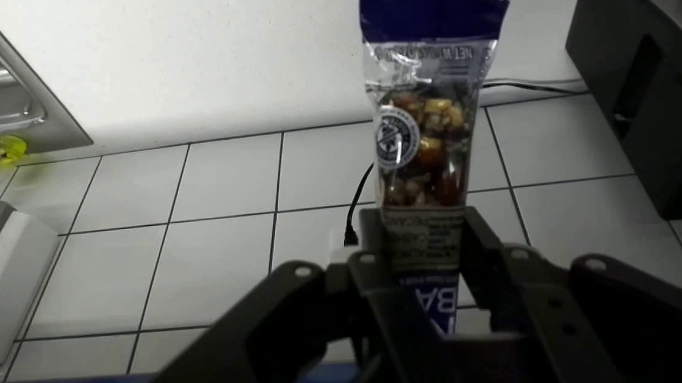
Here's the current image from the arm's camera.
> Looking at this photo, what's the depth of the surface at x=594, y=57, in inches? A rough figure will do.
Close to 26 in.
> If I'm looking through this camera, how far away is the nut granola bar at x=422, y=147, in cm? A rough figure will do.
About 14 cm from the camera.
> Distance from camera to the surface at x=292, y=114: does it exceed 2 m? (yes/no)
No
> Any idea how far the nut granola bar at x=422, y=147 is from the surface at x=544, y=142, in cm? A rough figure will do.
~74 cm
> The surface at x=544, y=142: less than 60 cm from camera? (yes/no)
No
